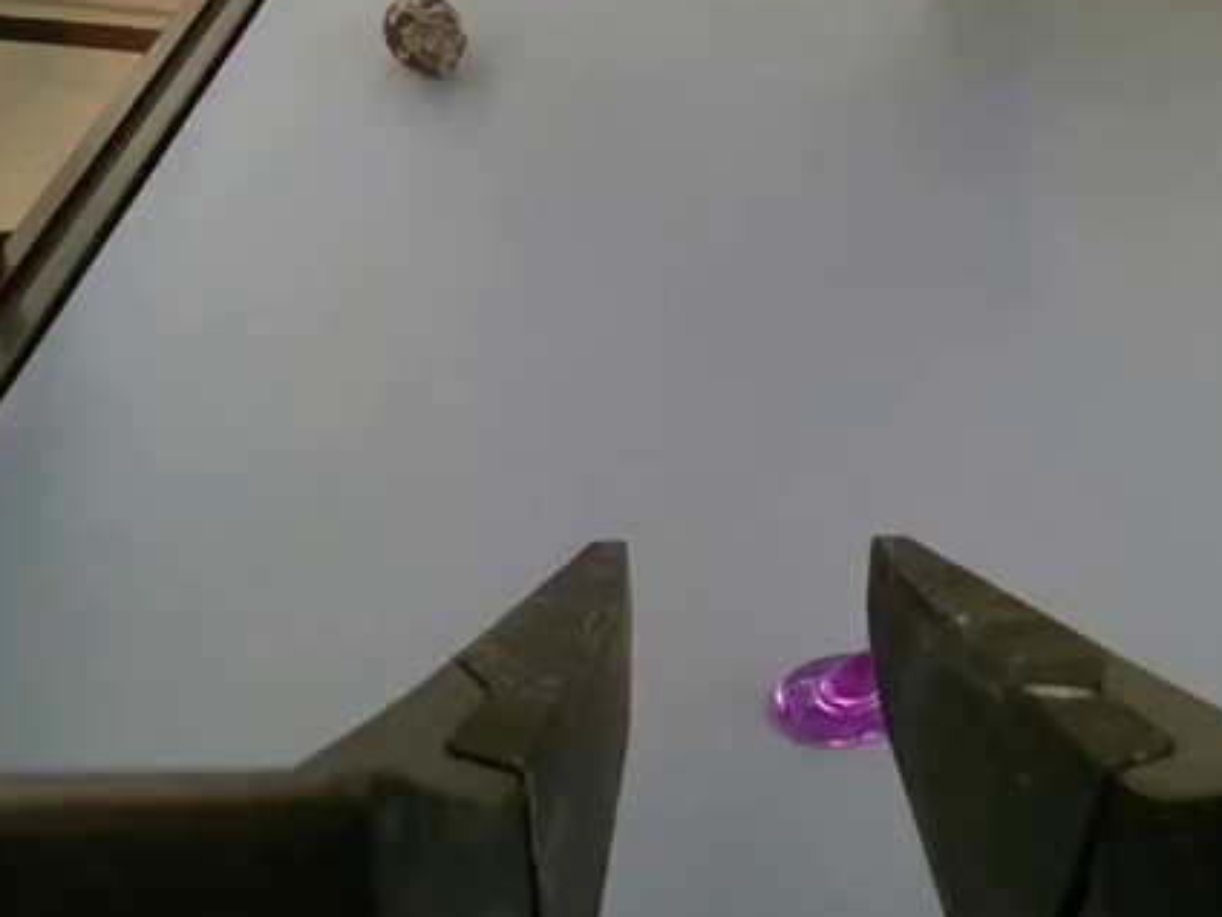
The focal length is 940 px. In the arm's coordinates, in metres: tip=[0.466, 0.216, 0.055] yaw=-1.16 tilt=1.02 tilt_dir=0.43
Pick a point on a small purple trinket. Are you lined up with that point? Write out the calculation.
Small purple trinket: at (834, 699)
Going straight down, the gripper lands at: (734, 738)
Offset right in the image: about 0.015 m
Offset up in the image: about 0.005 m
Image right, in the arm's axes = (cos(yaw), sin(yaw)) = (cos(-1.16), sin(-1.16)) = (0.399, -0.917)
Image up, in the arm's axes = (-sin(yaw), cos(yaw)) = (0.917, 0.399)
Move = offset right * image right + offset up * image up = 0.015 * (0.399, -0.917) + 0.005 * (0.917, 0.399) = (0.011, -0.012) m
Target = tip + move = (0.466, 0.216) + (0.011, -0.012) = (0.477, 0.204) m
Distance to move = sqrt(0.011^2 + (-0.012)^2) = 0.016 m
Lined up (within 0.02 m)? 0.016 < 0.02, so yes
